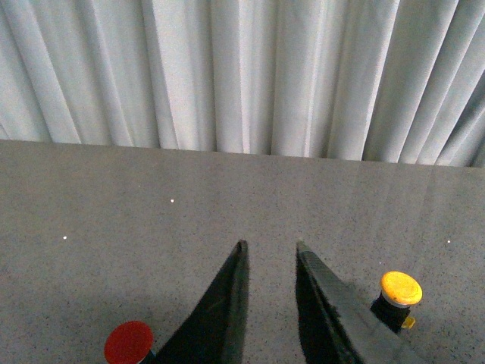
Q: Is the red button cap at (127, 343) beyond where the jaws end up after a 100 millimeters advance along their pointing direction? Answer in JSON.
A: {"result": false}
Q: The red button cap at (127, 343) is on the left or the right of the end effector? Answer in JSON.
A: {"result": "left"}
